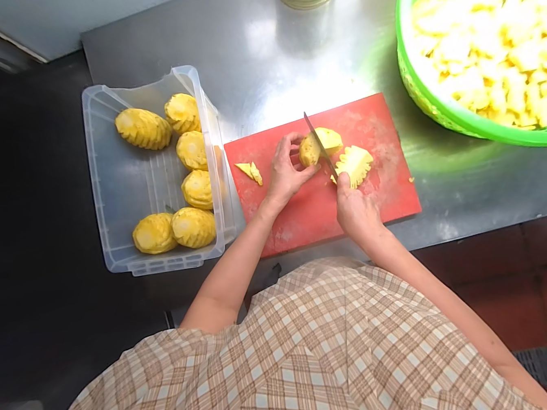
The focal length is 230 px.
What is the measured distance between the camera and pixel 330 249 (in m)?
0.65

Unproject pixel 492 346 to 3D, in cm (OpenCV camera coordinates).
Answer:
(26.2, 17.0, 28.0)

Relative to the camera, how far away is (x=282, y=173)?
1.477 feet

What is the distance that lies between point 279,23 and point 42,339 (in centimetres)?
153.2

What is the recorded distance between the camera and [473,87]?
1.502 ft

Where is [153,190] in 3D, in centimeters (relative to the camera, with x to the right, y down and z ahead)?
(-31.6, -3.8, 61.5)

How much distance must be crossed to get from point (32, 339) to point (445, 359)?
4.822 feet

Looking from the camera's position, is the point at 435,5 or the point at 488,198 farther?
the point at 488,198

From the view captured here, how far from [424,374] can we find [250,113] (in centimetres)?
58.5

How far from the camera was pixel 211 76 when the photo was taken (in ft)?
2.04

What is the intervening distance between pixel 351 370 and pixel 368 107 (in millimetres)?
535

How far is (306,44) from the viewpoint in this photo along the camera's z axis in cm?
59.2

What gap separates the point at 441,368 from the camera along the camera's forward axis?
192 mm

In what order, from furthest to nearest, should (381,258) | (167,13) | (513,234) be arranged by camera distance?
1. (513,234)
2. (167,13)
3. (381,258)

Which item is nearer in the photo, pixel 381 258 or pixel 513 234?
pixel 381 258

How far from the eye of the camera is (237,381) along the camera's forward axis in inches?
7.55

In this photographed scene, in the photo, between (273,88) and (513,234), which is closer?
(273,88)

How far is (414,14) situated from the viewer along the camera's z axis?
47.9 cm

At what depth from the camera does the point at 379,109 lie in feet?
1.79

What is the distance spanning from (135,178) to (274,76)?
0.43 m

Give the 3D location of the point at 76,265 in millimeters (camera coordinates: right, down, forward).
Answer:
(-1059, 325, 1257)

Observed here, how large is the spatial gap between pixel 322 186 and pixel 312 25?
415 millimetres

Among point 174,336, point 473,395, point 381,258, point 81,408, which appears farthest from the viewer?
point 381,258
